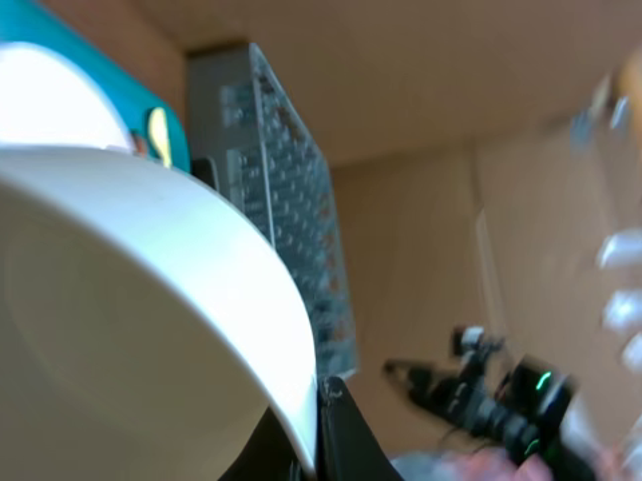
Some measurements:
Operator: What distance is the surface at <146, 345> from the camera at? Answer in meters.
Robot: 0.126
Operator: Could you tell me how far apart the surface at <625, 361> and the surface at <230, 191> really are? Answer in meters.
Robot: 1.057
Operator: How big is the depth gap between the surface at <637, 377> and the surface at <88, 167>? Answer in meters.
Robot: 0.975
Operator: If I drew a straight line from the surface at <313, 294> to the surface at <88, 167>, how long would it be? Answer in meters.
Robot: 0.710
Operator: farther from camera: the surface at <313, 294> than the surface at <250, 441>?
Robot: Yes
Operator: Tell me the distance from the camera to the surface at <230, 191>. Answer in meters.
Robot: 0.555
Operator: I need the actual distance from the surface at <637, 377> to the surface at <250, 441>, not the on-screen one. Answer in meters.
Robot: 1.292
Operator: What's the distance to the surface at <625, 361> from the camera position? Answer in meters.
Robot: 1.060
